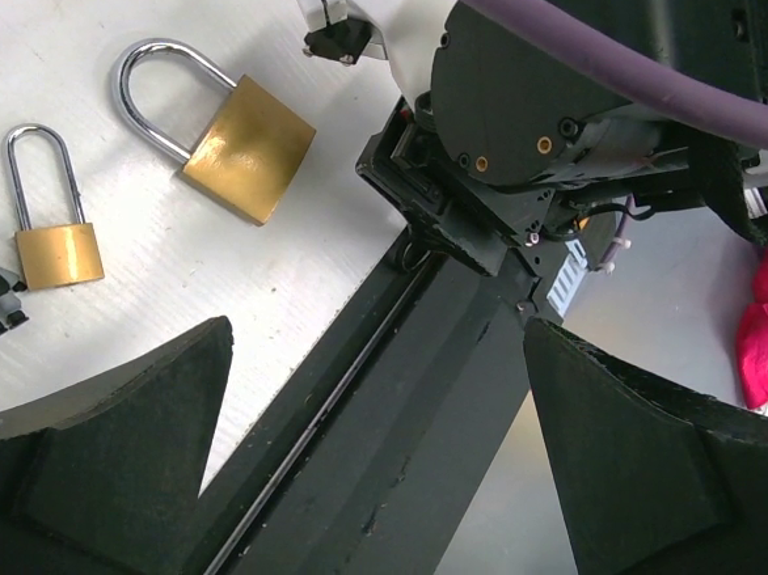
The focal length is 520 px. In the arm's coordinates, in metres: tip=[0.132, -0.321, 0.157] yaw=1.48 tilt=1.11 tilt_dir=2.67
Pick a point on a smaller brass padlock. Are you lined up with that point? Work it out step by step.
Smaller brass padlock: at (60, 254)
Spot straight below the gripper: (214, 323)
Gap right in the picture: about -0.071 m
Gap up in the picture: about 0.030 m
Picture right, in the arm's axes = (cos(yaw), sin(yaw)) = (cos(1.48), sin(1.48)) = (0.091, 0.996)
Picture up, in the arm's axes = (-sin(yaw), cos(yaw)) = (-0.996, 0.091)
Move = gap right * picture right + gap up * picture up = -0.071 * (0.091, 0.996) + 0.030 * (-0.996, 0.091) = (-0.036, -0.068) m
Goal = tip + move = (0.132, -0.321) + (-0.036, -0.068) = (0.096, -0.389) m
Distance to move = sqrt((-0.036)^2 + (-0.068)^2) = 0.077 m
Lined up (within 0.02 m)? 0.077 >= 0.02, so no
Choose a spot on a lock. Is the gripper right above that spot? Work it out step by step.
Lock: at (247, 156)
Spot straight below the gripper: (214, 323)
Gap right in the picture: about 0.009 m
Gap up in the picture: about 0.086 m
Picture right, in the arm's axes = (cos(yaw), sin(yaw)) = (cos(1.48), sin(1.48)) = (0.091, 0.996)
Picture up, in the arm's axes = (-sin(yaw), cos(yaw)) = (-0.996, 0.091)
Move = gap right * picture right + gap up * picture up = 0.009 * (0.091, 0.996) + 0.086 * (-0.996, 0.091) = (-0.085, 0.017) m
Goal = tip + move = (0.132, -0.321) + (-0.085, 0.017) = (0.047, -0.304) m
Distance to move = sqrt((-0.085)^2 + 0.017^2) = 0.087 m
Lined up (within 0.02 m)? 0.087 >= 0.02, so no
